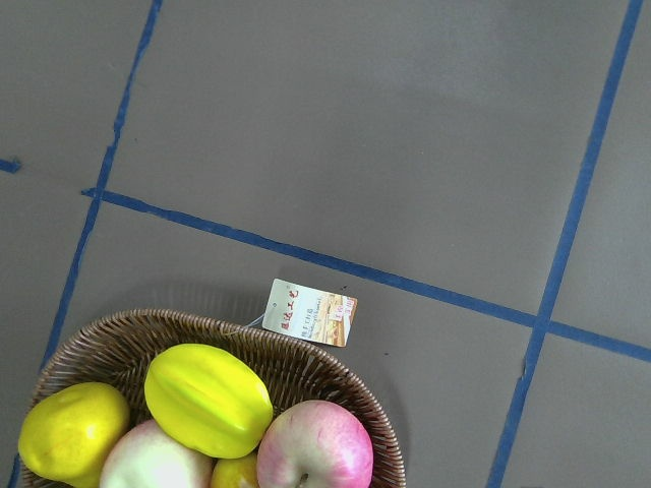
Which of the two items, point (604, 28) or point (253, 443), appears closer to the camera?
point (253, 443)

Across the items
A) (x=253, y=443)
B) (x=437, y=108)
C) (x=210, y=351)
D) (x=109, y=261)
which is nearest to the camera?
(x=253, y=443)

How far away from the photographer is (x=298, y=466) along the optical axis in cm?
31.3

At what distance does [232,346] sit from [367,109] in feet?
0.75

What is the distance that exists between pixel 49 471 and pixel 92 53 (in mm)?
360

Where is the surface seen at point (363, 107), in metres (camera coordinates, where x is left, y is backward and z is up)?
(-0.032, -0.403, 0.116)

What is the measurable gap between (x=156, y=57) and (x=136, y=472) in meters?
0.35

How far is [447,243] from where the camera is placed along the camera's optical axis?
1.272 ft

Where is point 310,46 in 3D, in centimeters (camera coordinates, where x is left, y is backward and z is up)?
(1.4, -41.2, 17.2)

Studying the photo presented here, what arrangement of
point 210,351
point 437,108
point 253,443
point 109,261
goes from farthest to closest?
point 109,261 > point 437,108 > point 210,351 > point 253,443

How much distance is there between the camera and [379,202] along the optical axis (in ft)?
1.30

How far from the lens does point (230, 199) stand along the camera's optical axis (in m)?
0.42

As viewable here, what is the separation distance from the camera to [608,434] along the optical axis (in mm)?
365

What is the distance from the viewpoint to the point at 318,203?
405 millimetres

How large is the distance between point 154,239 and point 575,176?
0.36m

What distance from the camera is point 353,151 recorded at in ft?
1.32

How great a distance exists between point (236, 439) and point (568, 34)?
0.41 m

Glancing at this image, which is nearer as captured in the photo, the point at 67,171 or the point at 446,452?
the point at 446,452

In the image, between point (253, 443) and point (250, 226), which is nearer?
point (253, 443)

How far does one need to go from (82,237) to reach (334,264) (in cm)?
23.5

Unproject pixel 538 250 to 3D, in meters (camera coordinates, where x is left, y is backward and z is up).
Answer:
(-0.170, -0.377, -0.007)

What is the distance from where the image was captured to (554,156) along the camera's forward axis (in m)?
0.38

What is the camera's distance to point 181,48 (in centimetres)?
43.0
